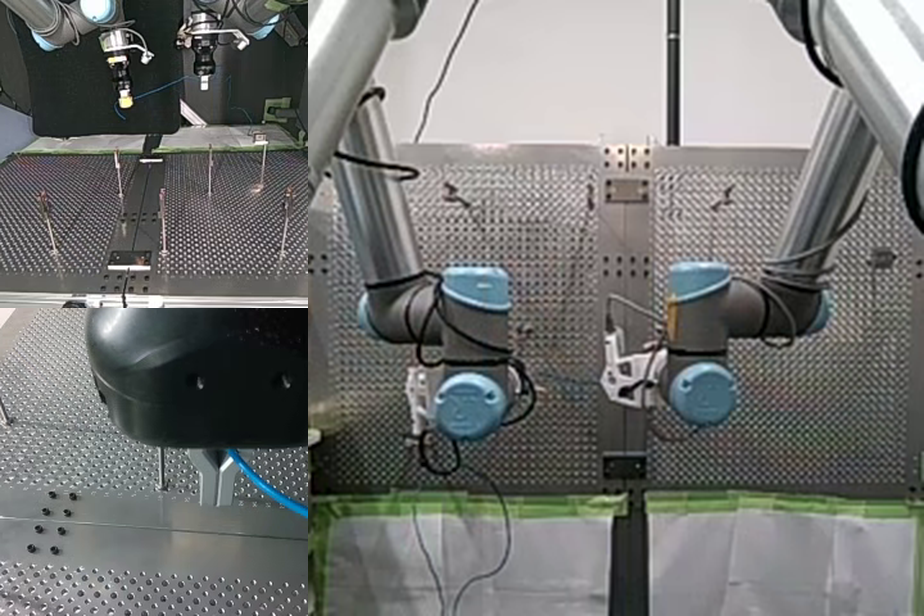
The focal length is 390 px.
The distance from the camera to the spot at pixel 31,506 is 57.5 cm.
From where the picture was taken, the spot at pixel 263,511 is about 55.3 cm away.
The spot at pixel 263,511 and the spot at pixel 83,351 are 54.0 cm apart.
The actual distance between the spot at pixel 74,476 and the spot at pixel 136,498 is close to 10.6 cm.
